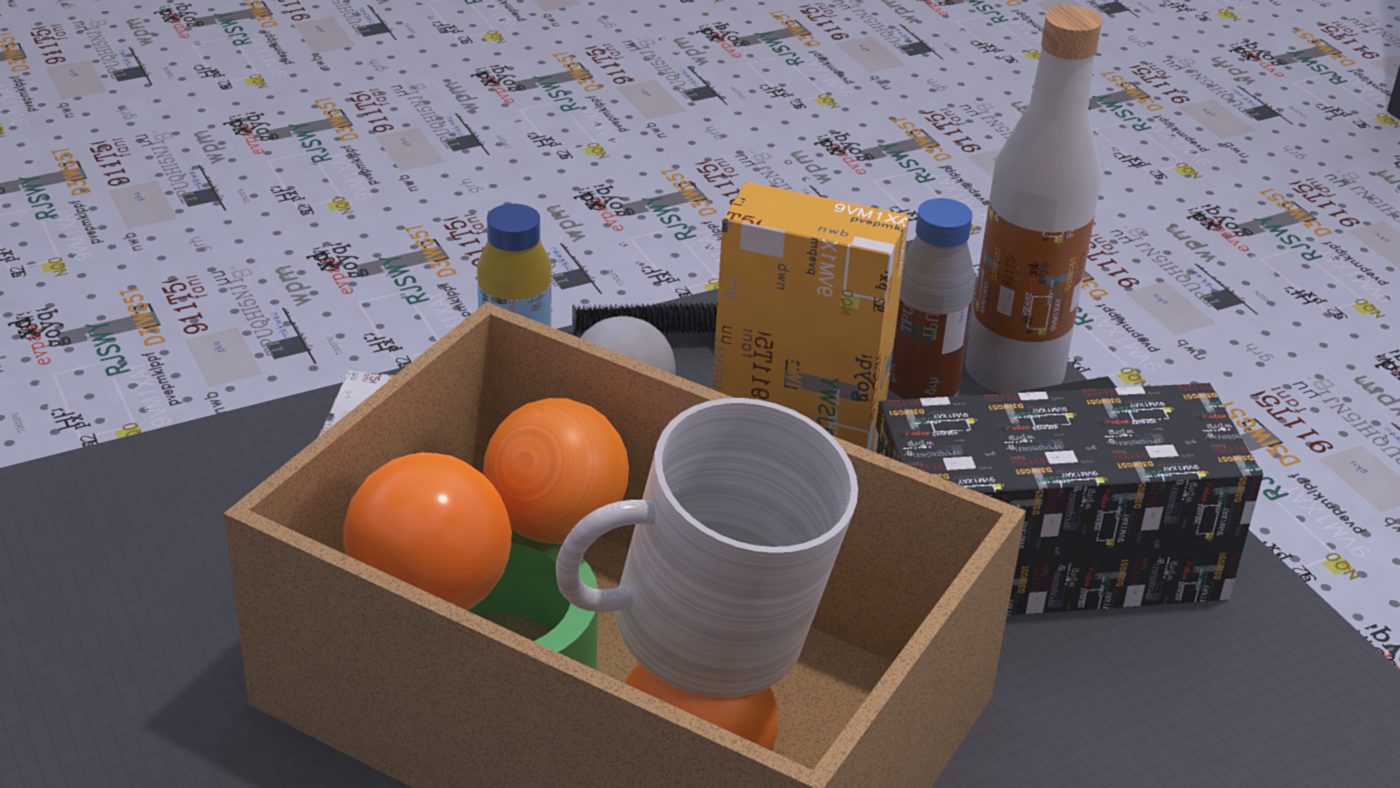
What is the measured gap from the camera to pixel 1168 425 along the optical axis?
1.030 meters

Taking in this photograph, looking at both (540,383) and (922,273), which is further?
(922,273)

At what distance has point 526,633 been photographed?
100.8cm

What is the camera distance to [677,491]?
0.898 metres

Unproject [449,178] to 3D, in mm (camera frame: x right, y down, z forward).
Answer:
(-324, -279, 2609)

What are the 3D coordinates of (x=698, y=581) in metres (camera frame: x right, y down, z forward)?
(-0.001, 0.077, 0.831)

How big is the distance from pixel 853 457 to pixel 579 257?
1556mm

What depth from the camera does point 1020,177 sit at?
1.110m

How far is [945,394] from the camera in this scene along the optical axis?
1.154 metres

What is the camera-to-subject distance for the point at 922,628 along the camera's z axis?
85.3 centimetres

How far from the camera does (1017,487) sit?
0.985 metres

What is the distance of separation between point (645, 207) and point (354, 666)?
1711 millimetres

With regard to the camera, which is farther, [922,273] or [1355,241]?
[1355,241]

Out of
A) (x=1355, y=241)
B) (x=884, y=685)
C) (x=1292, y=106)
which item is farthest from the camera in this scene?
(x=1292, y=106)

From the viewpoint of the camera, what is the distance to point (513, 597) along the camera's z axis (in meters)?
1.011

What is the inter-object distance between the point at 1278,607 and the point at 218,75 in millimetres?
2078

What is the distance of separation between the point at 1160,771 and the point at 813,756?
0.165 m
